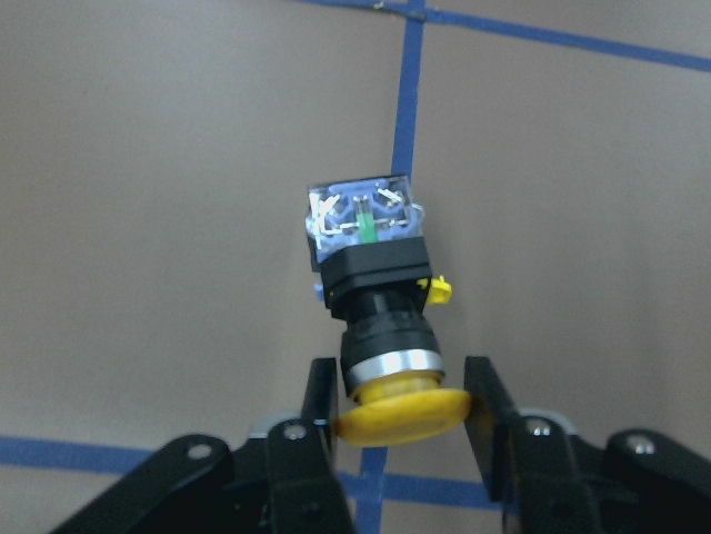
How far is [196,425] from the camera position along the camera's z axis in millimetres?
201

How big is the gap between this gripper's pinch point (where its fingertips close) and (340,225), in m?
0.057

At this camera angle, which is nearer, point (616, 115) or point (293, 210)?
point (293, 210)

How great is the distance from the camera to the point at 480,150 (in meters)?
0.245

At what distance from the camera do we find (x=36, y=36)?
0.231 metres

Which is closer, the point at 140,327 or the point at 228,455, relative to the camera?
the point at 228,455

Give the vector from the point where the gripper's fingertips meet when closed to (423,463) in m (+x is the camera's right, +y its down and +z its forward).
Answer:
(0.012, 0.041, 0.049)

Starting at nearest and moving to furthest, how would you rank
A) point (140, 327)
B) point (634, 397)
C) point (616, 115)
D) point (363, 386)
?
point (363, 386), point (140, 327), point (634, 397), point (616, 115)

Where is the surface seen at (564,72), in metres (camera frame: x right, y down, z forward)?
(0.101, -0.097, 0.262)

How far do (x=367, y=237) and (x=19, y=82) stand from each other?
17.6 cm

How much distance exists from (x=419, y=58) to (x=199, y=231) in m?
0.134

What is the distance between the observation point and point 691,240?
0.814 feet

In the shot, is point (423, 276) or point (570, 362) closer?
point (423, 276)

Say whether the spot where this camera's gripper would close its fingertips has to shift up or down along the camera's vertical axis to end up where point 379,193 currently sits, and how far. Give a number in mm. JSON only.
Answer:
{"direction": "up", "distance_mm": 63}

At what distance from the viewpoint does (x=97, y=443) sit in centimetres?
19.5

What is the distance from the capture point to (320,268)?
164 millimetres

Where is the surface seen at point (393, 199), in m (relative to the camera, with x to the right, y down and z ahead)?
(0.010, -0.022, 0.174)

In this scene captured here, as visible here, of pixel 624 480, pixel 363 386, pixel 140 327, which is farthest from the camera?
pixel 140 327

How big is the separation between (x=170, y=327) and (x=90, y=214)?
0.059 metres

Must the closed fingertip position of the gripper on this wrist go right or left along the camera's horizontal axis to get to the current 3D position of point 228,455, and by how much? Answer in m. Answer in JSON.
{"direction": "left", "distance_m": 0.039}

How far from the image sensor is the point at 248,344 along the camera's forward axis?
21.0 centimetres

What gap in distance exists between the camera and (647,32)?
0.275 m

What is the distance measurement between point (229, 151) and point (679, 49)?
0.241 metres

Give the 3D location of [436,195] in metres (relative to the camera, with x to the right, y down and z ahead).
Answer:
(0.033, -0.032, 0.236)

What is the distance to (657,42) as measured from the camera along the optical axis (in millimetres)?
275

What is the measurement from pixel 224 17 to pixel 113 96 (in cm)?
6.4

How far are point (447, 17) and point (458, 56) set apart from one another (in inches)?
0.89
